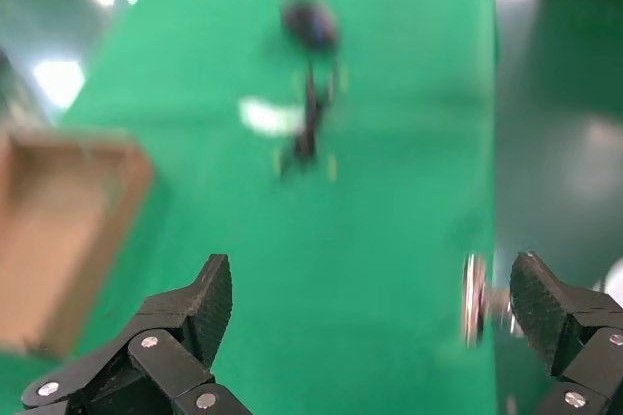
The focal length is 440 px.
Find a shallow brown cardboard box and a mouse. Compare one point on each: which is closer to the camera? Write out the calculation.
Shallow brown cardboard box: pixel (15, 265), depth: about 47.5 cm
Mouse: pixel (310, 23), depth: about 58.5 cm
Comparison: 47.5 < 58.5
Answer: shallow brown cardboard box
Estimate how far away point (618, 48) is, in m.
0.562
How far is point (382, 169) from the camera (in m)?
0.488
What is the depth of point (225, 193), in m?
0.494
